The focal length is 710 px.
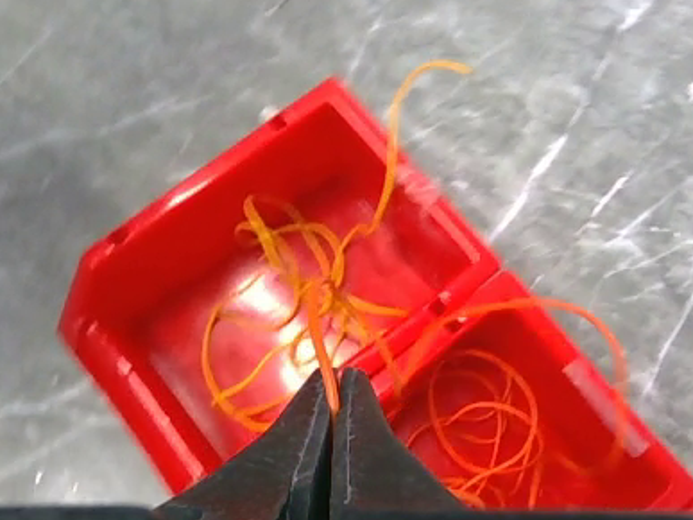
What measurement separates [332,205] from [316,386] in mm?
265

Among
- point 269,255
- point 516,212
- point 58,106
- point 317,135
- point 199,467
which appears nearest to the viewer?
point 199,467

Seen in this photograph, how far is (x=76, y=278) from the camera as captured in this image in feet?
1.052

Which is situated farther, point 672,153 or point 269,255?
point 672,153

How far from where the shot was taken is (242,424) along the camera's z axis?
0.360 metres

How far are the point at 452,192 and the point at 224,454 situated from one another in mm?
189

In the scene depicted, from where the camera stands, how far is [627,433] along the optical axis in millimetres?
278

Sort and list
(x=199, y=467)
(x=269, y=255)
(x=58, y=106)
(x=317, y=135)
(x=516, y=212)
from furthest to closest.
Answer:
(x=58, y=106)
(x=516, y=212)
(x=269, y=255)
(x=317, y=135)
(x=199, y=467)

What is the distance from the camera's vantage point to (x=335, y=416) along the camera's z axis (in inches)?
4.45

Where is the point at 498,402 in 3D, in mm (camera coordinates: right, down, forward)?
(79, 74, 358)

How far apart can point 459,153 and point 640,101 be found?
113mm

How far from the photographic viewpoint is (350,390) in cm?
12.7

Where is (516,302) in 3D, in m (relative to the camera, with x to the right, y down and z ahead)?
(0.072, 0.018, 0.297)

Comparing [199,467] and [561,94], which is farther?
[561,94]

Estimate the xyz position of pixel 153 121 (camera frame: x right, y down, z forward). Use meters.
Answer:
(-0.113, -0.081, 0.419)

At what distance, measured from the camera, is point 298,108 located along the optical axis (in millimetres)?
328

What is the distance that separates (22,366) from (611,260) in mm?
325

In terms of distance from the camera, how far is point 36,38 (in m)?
0.438

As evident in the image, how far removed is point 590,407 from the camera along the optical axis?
0.285 metres

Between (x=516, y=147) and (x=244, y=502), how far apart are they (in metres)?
0.358

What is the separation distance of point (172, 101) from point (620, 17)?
0.275 m

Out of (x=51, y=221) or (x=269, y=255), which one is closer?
(x=269, y=255)

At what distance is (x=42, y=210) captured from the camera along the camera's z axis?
404 millimetres
